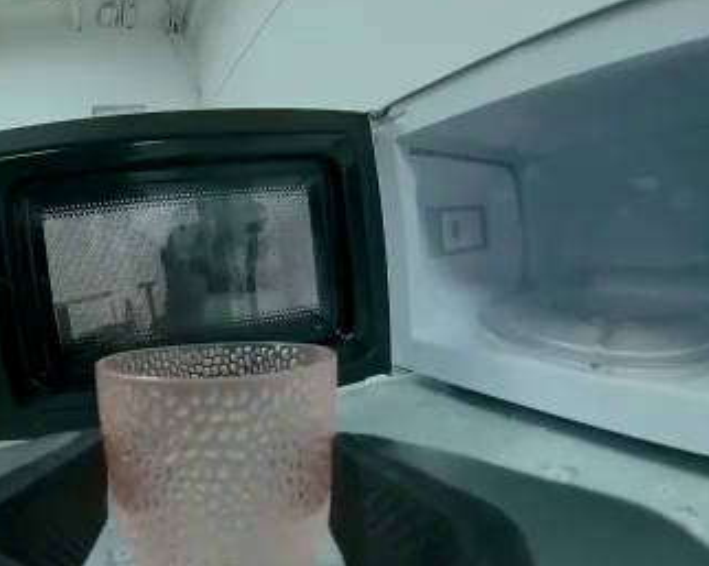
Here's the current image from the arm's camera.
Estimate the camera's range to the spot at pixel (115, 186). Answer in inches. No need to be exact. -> 7 in.
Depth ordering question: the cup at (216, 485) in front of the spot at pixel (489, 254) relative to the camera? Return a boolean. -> True
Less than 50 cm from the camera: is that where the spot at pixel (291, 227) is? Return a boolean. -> True
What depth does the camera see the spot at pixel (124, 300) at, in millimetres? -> The camera is 195 mm from the spot at pixel (124, 300).
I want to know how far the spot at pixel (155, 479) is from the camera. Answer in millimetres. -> It's roughly 59 mm from the lens.
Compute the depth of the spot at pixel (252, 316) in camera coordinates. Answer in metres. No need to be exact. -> The camera is 0.25 m from the spot at pixel (252, 316).
